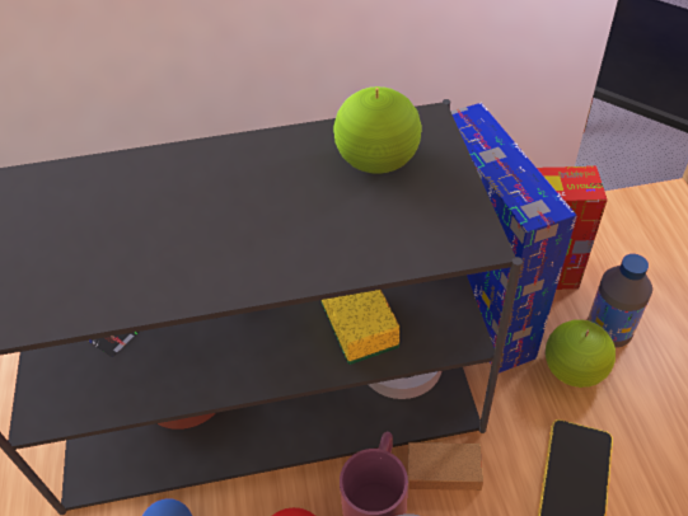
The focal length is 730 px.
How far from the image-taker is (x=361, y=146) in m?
0.659

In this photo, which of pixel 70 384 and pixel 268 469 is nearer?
pixel 70 384

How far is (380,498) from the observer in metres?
0.816

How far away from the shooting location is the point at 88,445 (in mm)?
871

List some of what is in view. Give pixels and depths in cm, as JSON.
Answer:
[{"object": "mug", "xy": [373, 491], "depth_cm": 82.2}, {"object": "bottle", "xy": [622, 299], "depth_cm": 86.2}]

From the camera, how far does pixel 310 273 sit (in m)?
0.631

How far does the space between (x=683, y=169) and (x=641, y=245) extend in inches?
45.82

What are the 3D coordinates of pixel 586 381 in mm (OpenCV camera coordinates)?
(285, 146, 858)

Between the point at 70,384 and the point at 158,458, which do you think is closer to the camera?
the point at 70,384

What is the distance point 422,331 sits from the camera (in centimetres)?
77.0

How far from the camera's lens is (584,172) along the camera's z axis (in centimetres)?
89.3

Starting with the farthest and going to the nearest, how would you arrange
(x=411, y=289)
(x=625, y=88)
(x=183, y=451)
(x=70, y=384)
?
(x=625, y=88)
(x=183, y=451)
(x=411, y=289)
(x=70, y=384)

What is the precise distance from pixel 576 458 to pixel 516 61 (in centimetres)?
75.3

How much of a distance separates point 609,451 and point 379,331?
1.064 ft

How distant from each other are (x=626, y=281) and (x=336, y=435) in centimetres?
38.6

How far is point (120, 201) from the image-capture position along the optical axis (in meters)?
0.699

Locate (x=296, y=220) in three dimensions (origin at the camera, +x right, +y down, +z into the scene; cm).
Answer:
(-4.3, -3.5, 67.2)

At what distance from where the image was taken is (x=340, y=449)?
0.853 meters
